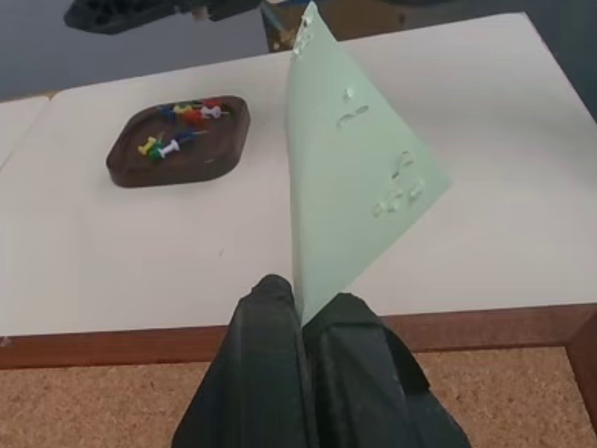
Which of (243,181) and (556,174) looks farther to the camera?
(243,181)

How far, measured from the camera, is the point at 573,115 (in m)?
0.362

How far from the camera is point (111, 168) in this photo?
1.268 ft

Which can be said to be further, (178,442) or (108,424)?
(108,424)

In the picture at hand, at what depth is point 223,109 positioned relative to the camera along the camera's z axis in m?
0.419

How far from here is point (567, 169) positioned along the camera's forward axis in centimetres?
32.4

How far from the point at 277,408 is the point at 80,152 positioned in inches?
16.36

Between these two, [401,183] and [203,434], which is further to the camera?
[401,183]

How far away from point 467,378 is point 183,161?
225 mm

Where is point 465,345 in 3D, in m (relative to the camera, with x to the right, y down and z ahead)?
(0.062, 0.046, 0.229)

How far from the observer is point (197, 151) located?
38.2 cm

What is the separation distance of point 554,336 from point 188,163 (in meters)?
0.232

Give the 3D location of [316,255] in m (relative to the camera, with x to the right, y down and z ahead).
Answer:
(0.003, 0.005, 0.094)

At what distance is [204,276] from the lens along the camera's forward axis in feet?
0.994

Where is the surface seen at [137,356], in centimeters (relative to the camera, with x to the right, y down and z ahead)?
(-6.9, 5.7, 24.9)

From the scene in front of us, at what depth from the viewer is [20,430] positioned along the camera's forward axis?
8.95 inches

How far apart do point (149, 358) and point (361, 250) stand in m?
0.182

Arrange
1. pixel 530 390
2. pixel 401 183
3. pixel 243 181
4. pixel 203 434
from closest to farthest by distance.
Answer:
pixel 203 434 → pixel 401 183 → pixel 530 390 → pixel 243 181

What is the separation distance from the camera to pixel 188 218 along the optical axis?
0.349m

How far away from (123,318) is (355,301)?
8.79 inches

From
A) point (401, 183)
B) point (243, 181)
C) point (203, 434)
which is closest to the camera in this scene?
point (203, 434)

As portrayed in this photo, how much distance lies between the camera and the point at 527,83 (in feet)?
1.314
